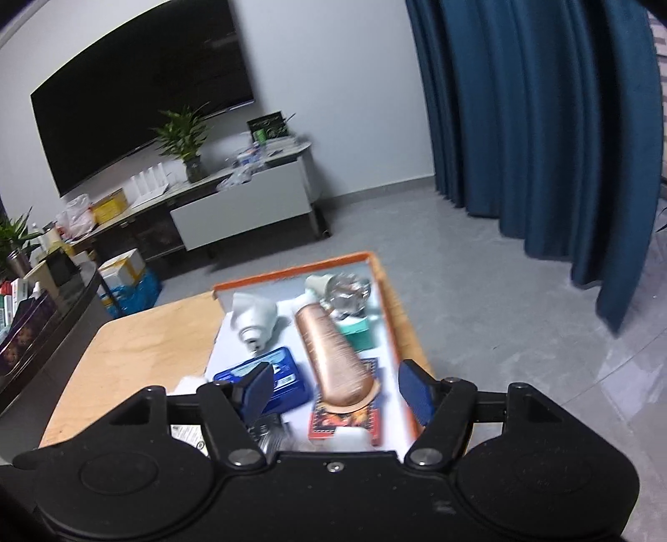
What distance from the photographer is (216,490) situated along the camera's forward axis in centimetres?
4.6

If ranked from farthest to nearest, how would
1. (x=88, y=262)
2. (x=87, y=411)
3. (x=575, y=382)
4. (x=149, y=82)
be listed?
(x=149, y=82)
(x=88, y=262)
(x=575, y=382)
(x=87, y=411)

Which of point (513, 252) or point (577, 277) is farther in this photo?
point (513, 252)

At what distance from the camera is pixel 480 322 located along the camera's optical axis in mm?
846

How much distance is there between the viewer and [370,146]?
5.325 ft

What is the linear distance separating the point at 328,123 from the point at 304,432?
164.3 cm

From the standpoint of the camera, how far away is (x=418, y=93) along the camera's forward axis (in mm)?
1443

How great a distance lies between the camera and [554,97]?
0.646 metres

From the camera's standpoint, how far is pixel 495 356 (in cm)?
73.3

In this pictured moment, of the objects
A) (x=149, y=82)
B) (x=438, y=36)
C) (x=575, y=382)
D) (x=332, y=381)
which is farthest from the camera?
(x=149, y=82)

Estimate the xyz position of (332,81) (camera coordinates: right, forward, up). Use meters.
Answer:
(-0.020, 1.379, 1.131)

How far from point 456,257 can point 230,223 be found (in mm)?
953

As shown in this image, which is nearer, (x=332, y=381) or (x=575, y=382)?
(x=332, y=381)

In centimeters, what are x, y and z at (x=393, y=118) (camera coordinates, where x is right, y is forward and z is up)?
(32.0, 153.2, 98.3)

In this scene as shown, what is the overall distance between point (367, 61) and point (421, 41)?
323 millimetres

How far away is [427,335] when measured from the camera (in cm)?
85.5

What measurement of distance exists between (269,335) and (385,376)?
0.149m

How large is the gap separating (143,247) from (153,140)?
23.51 inches

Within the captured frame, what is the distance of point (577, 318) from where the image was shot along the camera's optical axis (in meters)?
0.742

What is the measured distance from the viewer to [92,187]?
142.0 centimetres

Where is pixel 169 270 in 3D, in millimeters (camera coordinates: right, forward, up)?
(-974, 1634, 136)

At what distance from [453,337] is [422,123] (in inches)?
52.48

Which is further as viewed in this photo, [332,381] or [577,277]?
[577,277]
